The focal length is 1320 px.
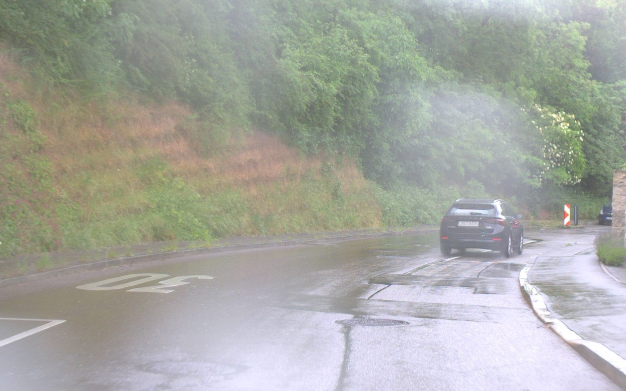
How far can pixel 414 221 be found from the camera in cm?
5297

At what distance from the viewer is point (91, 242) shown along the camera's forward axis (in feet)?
84.5

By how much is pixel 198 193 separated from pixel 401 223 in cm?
1883

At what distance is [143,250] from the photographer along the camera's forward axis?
962 inches

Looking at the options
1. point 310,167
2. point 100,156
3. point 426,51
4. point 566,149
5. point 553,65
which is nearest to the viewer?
point 100,156

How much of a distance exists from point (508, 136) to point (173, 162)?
33028mm

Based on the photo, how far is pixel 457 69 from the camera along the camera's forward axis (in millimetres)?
66050

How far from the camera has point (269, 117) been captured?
139ft

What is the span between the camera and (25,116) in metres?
26.4

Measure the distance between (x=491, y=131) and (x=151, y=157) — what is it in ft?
107

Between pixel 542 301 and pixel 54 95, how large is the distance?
14.8 m

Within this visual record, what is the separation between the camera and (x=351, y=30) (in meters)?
46.3

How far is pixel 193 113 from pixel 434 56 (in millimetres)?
28630

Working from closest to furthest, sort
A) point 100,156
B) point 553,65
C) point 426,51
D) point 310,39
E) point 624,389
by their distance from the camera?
point 624,389 → point 100,156 → point 310,39 → point 426,51 → point 553,65

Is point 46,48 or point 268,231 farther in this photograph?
point 268,231

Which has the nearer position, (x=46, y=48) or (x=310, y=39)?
(x=46, y=48)

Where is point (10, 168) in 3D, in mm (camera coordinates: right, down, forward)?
(-5406, -484, 23535)

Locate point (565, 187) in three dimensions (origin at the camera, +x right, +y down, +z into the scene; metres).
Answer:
(14.43, -0.47, 74.95)

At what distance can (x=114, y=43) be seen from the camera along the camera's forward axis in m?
33.6

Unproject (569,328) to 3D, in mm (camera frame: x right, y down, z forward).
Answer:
(2643, 1359, 13554)

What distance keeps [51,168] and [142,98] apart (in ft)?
27.5

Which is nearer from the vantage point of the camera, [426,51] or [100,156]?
[100,156]

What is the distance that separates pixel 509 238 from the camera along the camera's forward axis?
3201 cm
